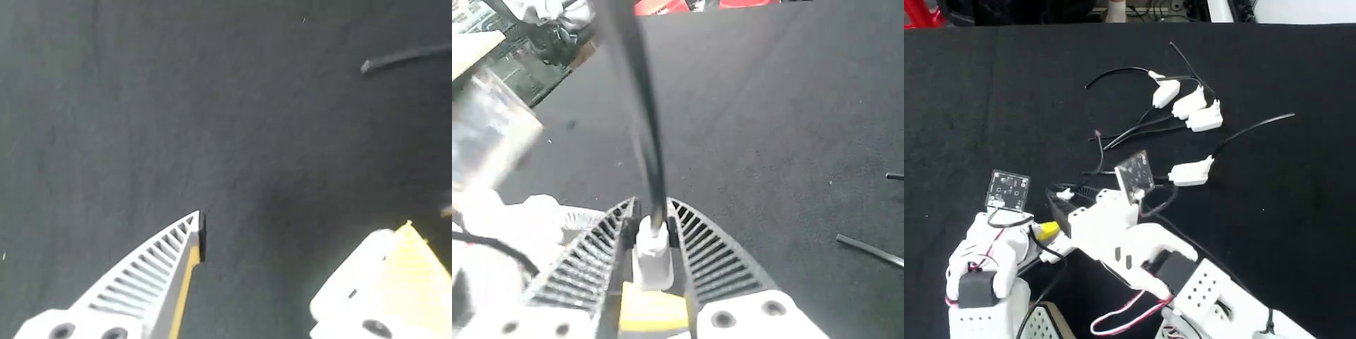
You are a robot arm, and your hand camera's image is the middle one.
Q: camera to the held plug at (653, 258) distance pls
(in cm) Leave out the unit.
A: 11.3
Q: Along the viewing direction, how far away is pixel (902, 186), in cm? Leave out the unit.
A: 21.9
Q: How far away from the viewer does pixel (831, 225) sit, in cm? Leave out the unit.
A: 22.4
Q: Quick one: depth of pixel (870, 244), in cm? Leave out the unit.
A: 20.5
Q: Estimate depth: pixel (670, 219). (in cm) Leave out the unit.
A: 11.7
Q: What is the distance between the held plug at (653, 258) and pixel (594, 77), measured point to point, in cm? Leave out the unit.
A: 54.7
